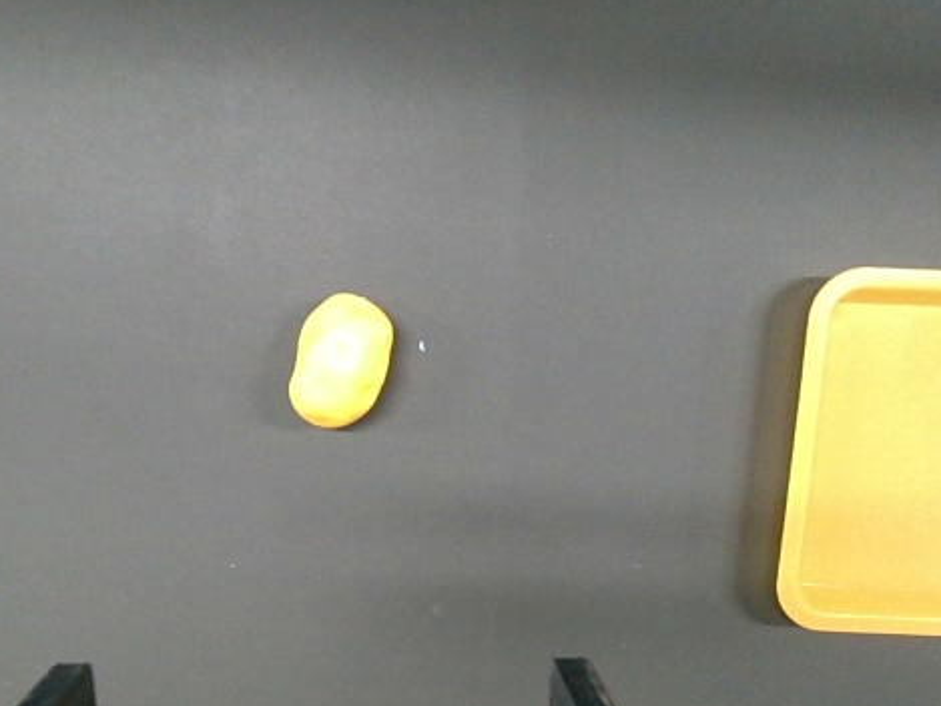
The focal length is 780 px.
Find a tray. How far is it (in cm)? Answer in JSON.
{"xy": [897, 518], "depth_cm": 57.5}
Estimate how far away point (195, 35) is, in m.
0.542
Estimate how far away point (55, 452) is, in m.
0.585
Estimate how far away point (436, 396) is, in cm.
57.5
